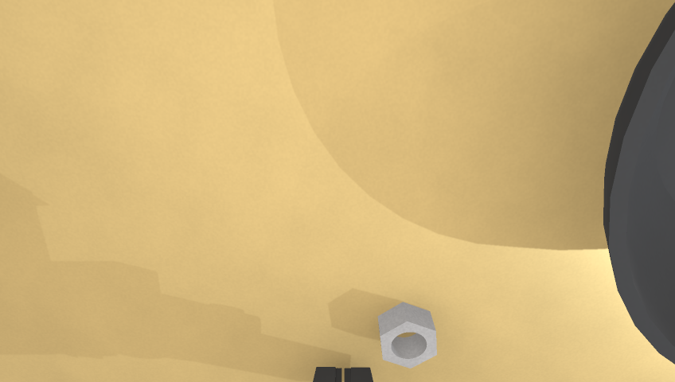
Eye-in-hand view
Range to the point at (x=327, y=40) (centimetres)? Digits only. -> 9
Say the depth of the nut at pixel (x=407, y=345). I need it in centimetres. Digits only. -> 12
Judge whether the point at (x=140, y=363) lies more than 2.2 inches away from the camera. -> Yes.
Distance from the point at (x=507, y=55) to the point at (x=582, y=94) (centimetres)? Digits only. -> 2
